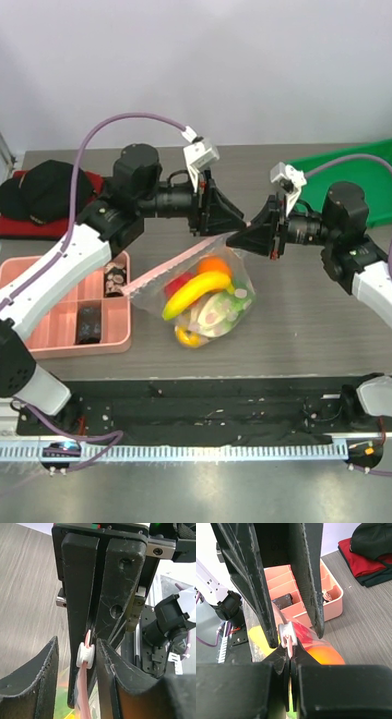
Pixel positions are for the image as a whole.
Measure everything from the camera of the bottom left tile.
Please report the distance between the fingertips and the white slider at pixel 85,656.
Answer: 1.3 cm
